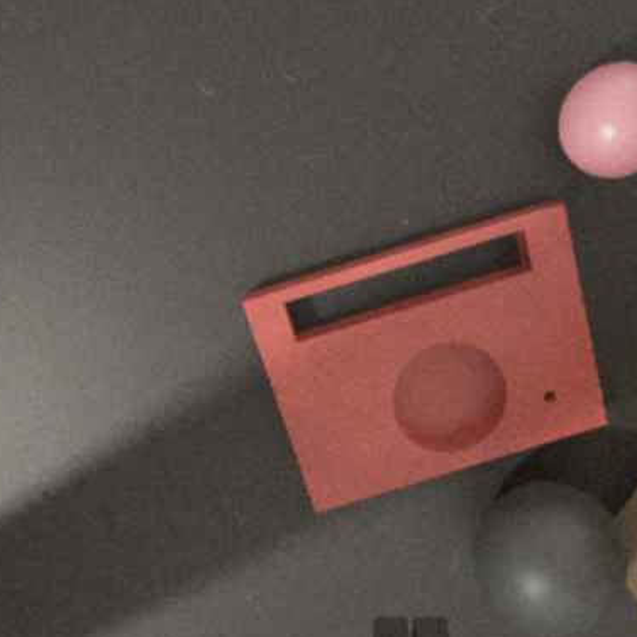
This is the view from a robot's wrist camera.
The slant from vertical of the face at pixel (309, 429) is 90 deg.
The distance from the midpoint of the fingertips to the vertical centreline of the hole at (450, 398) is 0.05 meters.
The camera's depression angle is 77 deg.
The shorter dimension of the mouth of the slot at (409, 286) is 0.02 meters.
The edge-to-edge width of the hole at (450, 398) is 0.05 meters.
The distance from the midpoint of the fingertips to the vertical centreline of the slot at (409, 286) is 0.04 meters.
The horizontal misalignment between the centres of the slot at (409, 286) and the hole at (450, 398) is 0.05 meters.
